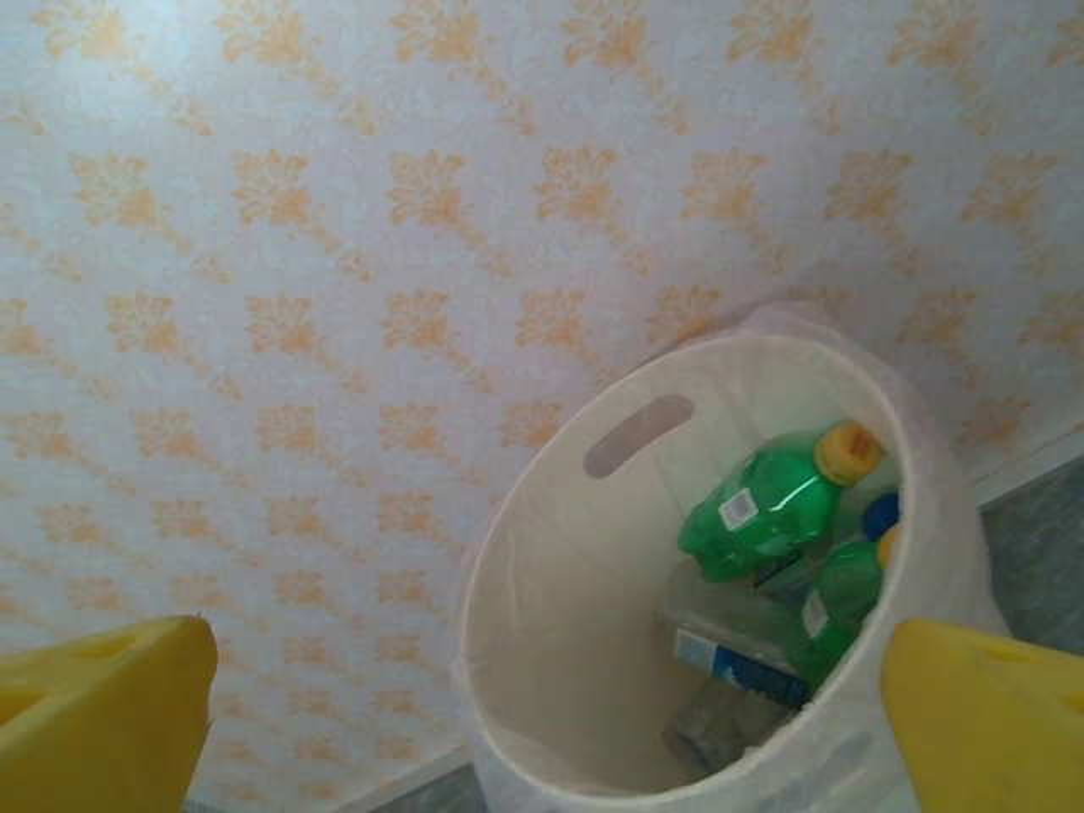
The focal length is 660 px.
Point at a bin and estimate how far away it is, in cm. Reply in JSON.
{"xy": [527, 578], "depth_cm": 44.1}
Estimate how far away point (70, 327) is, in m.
0.453
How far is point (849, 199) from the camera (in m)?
0.427
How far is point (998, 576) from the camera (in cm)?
49.7
